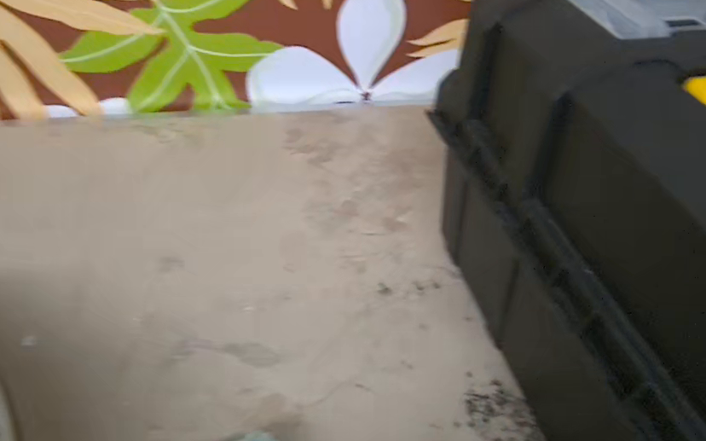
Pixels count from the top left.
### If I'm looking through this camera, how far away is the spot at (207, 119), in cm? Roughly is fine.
53 centimeters

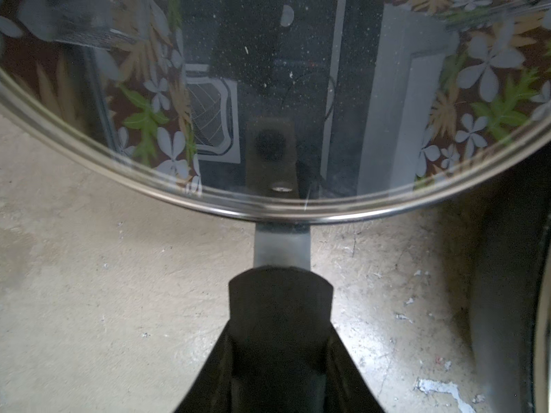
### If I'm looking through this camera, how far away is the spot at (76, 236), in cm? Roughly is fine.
16 centimeters

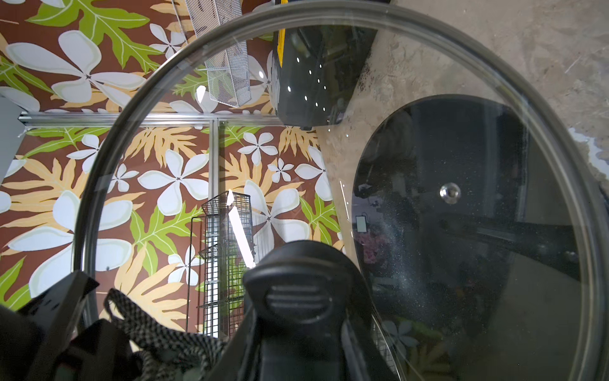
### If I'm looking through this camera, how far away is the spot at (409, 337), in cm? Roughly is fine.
8 centimeters

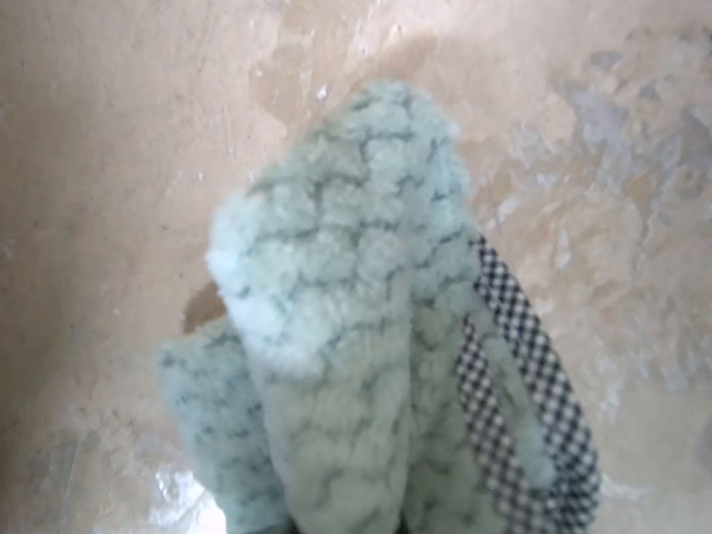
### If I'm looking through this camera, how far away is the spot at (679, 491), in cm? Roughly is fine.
10 centimeters

